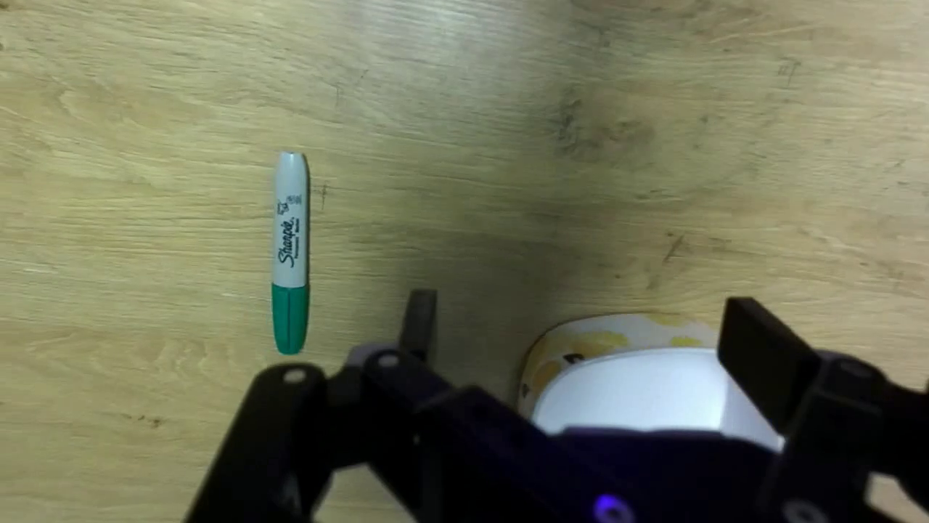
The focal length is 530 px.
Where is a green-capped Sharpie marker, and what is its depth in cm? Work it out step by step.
Position in the image: (292, 202)
Opposite edges: (272, 252), (308, 253)
Apparent span = sqrt((308 - 272)**2 + (253 - 252)**2) = 36 px
Actual span ~ 2.2 cm
Distance = focal length * actual span / apparent span = 530 * 2.2 / 36 = 32.4 cm
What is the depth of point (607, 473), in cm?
7.7
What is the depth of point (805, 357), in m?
0.125
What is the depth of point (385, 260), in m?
0.364
